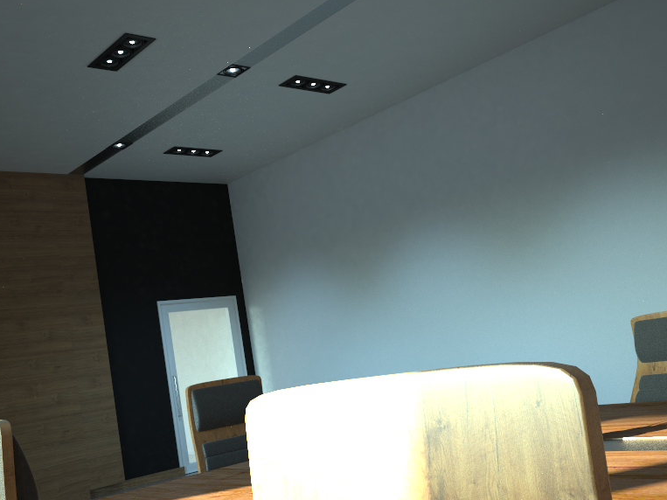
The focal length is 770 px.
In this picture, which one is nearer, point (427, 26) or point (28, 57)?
point (28, 57)

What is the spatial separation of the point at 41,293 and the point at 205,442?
5.87 m

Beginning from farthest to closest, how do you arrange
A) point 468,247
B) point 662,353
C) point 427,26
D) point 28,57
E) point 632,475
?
1. point 468,247
2. point 427,26
3. point 28,57
4. point 662,353
5. point 632,475

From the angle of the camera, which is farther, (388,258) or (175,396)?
(175,396)

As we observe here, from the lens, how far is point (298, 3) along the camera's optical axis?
226 inches

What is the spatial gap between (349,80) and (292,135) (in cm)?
162

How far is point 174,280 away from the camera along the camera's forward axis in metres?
9.83

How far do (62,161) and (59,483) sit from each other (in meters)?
3.52

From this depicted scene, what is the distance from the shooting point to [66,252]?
8.83 m

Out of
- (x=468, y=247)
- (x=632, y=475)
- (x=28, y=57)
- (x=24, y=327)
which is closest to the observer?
(x=632, y=475)

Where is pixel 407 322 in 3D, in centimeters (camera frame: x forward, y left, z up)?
(836, -80, -79)

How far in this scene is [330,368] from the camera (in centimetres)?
928

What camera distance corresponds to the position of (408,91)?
26.5ft

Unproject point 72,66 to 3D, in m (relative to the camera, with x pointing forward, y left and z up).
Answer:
(6.20, 2.05, 1.44)

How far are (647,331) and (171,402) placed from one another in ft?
23.2

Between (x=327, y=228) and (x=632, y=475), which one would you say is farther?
(x=327, y=228)

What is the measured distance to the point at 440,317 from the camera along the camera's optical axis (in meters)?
8.03

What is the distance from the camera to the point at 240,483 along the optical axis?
2.38m

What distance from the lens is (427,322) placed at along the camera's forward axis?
8154mm

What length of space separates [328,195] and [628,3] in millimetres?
3904

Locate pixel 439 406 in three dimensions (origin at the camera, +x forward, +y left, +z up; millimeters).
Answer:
(617, -85, -125)

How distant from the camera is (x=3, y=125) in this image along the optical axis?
7194 millimetres

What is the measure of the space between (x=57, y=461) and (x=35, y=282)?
1.97 meters
